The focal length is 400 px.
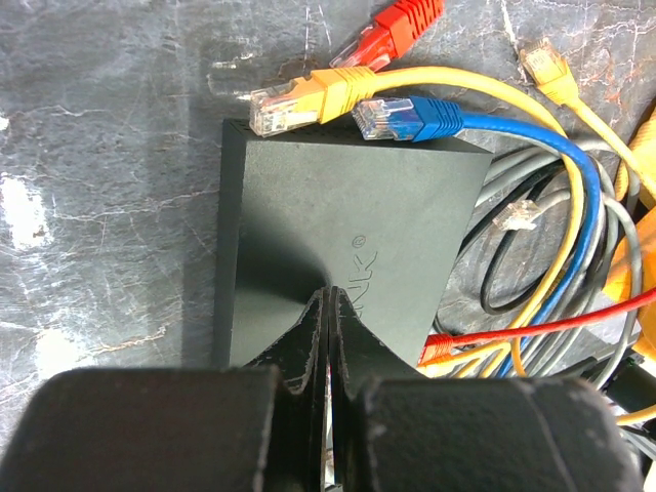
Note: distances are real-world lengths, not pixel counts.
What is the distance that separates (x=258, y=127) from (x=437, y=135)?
0.066m

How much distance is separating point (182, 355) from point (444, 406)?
159 millimetres

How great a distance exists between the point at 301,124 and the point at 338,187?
0.91 inches

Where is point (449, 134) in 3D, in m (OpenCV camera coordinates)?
(0.043, -0.042, 0.148)

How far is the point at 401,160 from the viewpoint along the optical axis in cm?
13.7

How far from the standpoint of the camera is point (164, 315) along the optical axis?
155 mm

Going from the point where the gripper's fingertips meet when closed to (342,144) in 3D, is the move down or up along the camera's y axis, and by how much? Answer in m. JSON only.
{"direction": "up", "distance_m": 0.050}

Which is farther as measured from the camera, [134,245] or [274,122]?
[134,245]

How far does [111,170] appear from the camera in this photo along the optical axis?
0.393 feet

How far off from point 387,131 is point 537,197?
0.452ft

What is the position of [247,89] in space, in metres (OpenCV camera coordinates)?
(-0.028, -0.050, 0.128)

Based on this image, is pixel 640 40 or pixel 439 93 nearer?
pixel 439 93

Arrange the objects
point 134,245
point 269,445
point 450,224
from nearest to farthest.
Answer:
1. point 269,445
2. point 134,245
3. point 450,224

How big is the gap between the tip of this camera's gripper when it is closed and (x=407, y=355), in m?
0.074

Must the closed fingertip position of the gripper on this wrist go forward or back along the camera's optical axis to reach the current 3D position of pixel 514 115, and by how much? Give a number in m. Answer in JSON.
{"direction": "forward", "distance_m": 0.048}

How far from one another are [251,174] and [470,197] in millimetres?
93

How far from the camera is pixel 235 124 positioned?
12.2 cm

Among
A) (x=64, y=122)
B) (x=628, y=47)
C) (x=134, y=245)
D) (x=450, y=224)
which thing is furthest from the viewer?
(x=628, y=47)

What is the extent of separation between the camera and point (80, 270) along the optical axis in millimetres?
130

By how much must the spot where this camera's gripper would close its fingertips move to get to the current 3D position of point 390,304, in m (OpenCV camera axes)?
(0.026, 0.006, 0.025)

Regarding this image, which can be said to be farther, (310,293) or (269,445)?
(310,293)

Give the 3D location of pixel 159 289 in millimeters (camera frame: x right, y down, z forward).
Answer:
(-65, 16, 148)

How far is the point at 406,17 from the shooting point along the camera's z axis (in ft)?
0.432

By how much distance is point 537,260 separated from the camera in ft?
0.950

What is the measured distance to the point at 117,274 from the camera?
5.41 inches

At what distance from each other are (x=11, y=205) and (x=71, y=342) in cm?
5.5

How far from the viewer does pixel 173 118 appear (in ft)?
0.397
